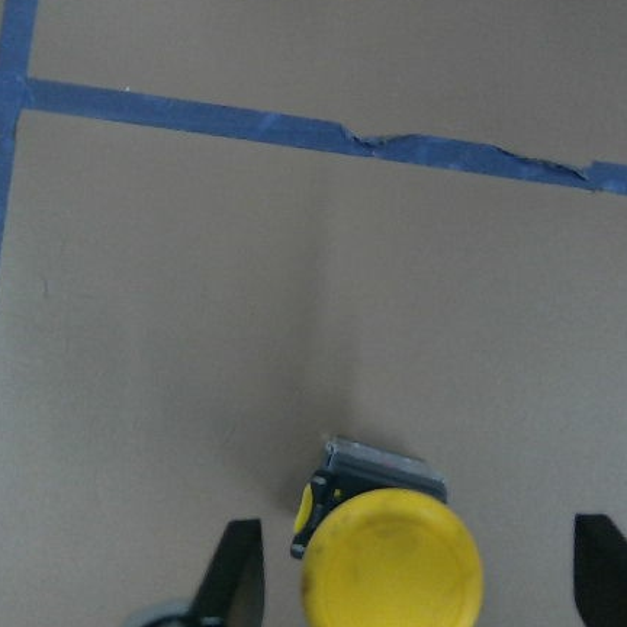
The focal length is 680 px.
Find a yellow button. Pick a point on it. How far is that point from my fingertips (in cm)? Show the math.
Where the fingertips would meet: pixel (415, 546), depth ≈ 16.0 cm
Yellow button: pixel (394, 565), depth ≈ 14.5 cm
Forward = object depth − fingertip depth = 14.5 − 16.0 = -1.5 cm
Right of the fingertips ≈ -0.6 cm
Down from the fingertips ≈ -0.1 cm
Straight-line distance = √(forward² + right² + down²) = √((-1.5)² + (-0.6)² + (-0.1)²) = 1.6 cm
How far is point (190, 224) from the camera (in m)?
0.211
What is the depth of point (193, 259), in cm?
21.1
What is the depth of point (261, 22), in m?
0.214
